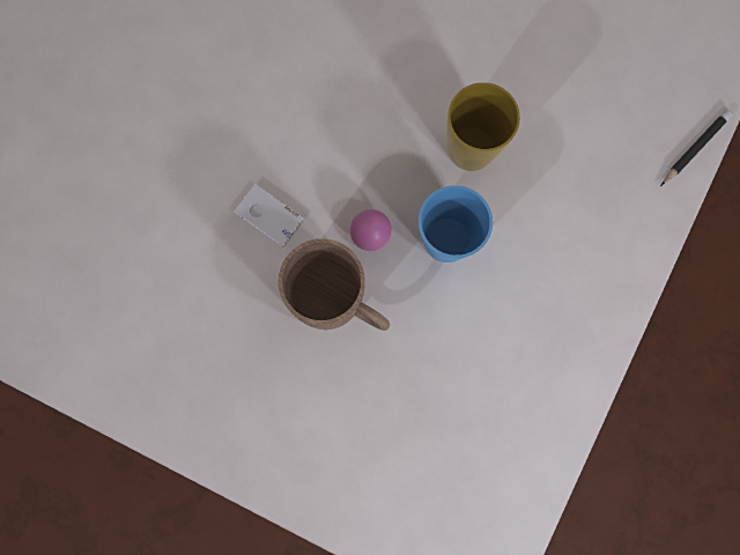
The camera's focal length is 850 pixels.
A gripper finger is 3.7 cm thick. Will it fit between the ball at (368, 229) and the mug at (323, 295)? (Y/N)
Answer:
N
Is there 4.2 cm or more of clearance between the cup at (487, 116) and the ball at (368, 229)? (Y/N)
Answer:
Y
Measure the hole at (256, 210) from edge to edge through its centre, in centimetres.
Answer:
1.4
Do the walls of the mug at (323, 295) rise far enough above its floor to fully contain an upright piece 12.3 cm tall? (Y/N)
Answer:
N
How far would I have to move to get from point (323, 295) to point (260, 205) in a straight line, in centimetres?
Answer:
11.4
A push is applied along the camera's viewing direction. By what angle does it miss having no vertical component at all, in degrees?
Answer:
81
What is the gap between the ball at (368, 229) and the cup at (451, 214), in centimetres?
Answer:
3.0
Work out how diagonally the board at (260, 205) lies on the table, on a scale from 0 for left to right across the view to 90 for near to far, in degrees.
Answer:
35
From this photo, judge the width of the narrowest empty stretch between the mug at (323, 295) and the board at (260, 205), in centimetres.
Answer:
2.8
